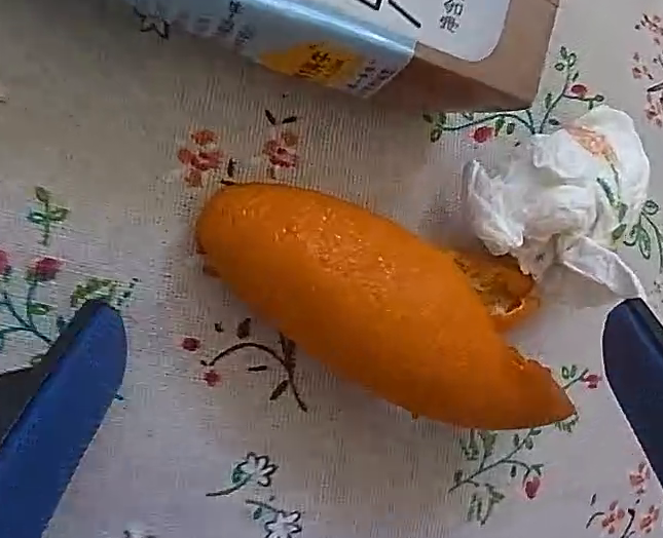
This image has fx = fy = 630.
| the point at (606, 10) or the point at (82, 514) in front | The point at (82, 514). |
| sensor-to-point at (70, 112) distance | 11.4 cm. |
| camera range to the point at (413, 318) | 11.5 cm. |
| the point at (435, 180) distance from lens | 14.6 cm. |
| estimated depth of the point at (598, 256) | 13.2 cm. |
